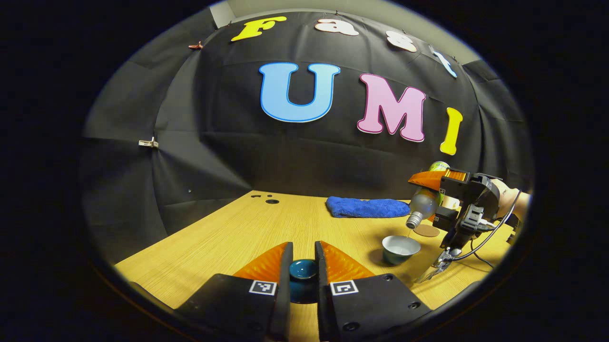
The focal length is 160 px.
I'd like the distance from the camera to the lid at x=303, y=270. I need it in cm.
9.2 centimeters

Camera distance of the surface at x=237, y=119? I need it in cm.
57.6 centimeters

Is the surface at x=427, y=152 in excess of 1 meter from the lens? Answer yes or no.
No

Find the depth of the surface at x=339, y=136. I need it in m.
0.602 meters

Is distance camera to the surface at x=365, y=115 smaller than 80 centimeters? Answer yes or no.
Yes

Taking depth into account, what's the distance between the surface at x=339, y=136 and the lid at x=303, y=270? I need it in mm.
591 millimeters

